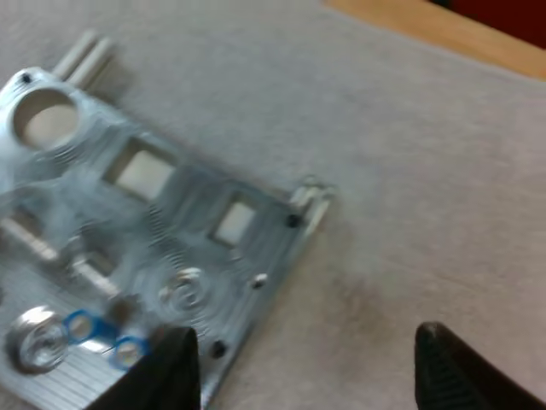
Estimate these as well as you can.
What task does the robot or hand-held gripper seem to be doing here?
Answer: It seems to be placing parts into, or picking them from, a board with shaped recesses.
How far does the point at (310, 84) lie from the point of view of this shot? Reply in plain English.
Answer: The z-distance from the camera to the point at (310, 84) is 0.443 m.
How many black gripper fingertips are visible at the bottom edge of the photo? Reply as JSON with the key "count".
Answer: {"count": 2}
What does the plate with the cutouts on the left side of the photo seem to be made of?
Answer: It seems to be made of machined metal, probably aluminum.
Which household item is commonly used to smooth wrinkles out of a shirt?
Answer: A clothes iron
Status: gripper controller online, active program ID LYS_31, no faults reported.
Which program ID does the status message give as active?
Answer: The active program ID is LYS_31.
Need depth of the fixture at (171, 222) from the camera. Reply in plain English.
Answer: The estimated depth of the fixture at (171, 222) from the camera is 0.344 m.
